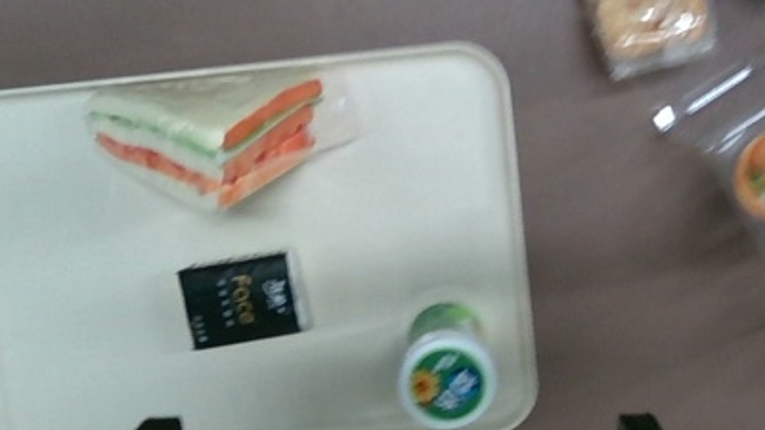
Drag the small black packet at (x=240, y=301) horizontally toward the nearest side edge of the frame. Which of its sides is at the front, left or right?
Left

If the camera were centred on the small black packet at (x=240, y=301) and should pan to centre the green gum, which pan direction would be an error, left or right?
Left

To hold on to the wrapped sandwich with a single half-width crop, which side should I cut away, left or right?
Right

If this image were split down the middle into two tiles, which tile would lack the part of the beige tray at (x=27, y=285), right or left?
Right

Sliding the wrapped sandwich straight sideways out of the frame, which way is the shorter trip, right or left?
Left

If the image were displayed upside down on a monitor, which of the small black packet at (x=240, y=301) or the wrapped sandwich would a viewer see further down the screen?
The wrapped sandwich

